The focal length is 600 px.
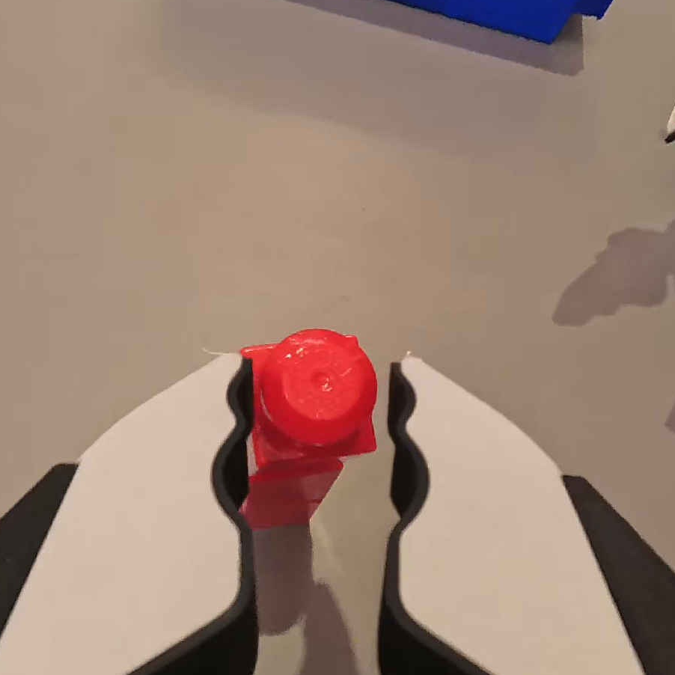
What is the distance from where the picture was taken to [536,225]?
362 millimetres

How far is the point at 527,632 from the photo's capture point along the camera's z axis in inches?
2.60

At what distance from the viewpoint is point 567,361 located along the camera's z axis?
1.046 feet

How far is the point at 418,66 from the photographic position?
0.41 metres

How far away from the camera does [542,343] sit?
32.2 centimetres

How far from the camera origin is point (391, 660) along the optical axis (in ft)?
0.23

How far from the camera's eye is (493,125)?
1.302 ft

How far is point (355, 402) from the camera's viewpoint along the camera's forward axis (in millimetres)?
135

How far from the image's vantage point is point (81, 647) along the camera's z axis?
2.45 inches
